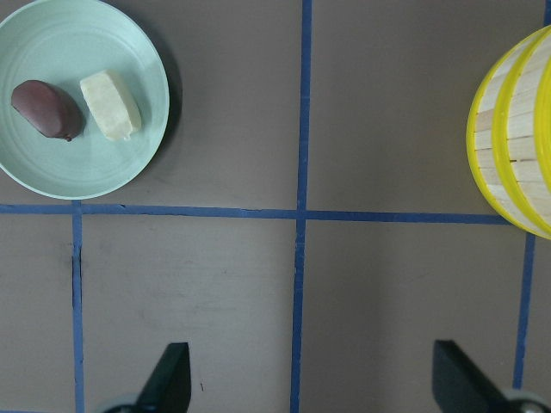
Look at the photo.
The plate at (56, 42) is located 41.9cm from the end effector's fingertips.
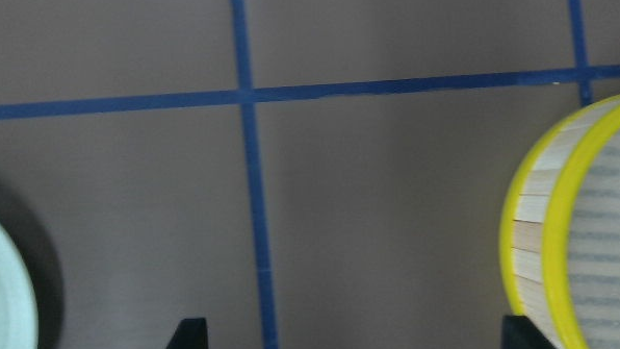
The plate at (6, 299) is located 25.3cm from the end effector's fingertips.
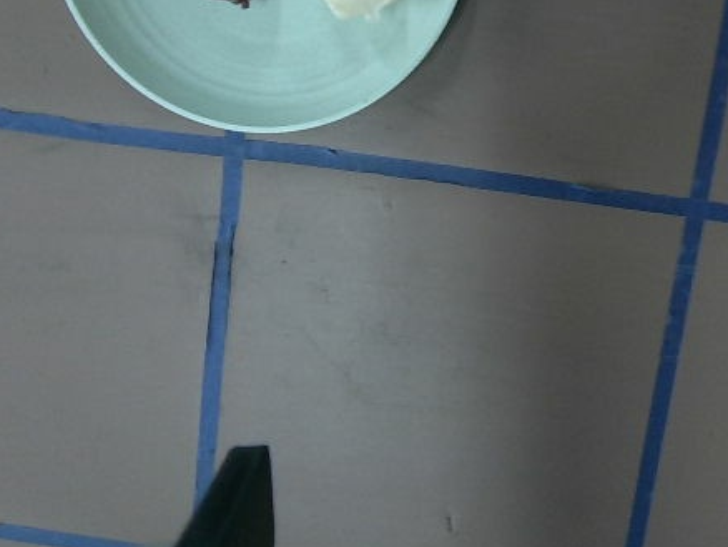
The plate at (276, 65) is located 27.4cm from the end effector's fingertips.
